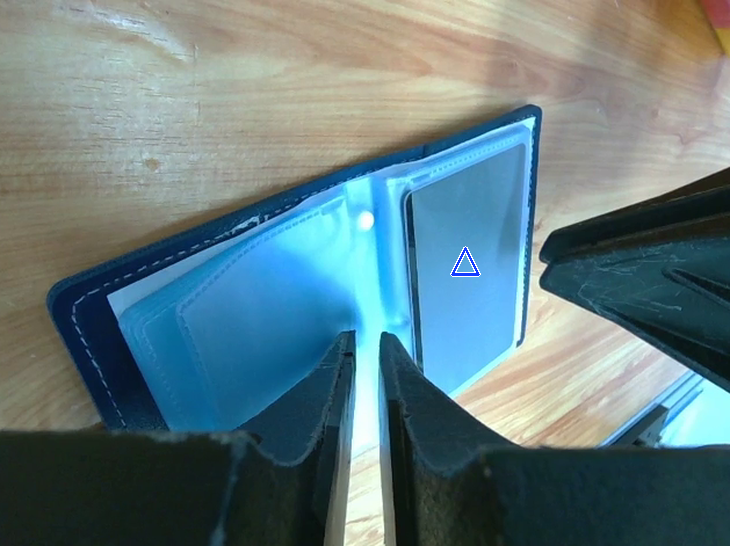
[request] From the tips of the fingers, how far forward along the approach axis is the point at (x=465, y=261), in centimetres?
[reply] 3.2 centimetres
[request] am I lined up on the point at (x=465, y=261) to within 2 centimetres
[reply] no
